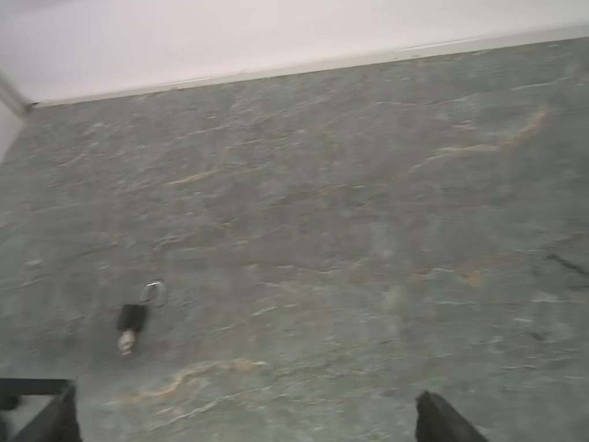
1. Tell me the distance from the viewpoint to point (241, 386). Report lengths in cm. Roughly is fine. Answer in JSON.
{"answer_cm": 40}
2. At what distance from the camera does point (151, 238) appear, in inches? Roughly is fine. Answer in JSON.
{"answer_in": 20}
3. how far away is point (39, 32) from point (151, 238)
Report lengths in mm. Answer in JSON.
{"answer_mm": 449}
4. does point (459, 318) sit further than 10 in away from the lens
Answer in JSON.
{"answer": true}
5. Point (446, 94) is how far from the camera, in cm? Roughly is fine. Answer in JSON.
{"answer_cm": 52}
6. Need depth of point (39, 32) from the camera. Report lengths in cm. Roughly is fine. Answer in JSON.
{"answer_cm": 63}
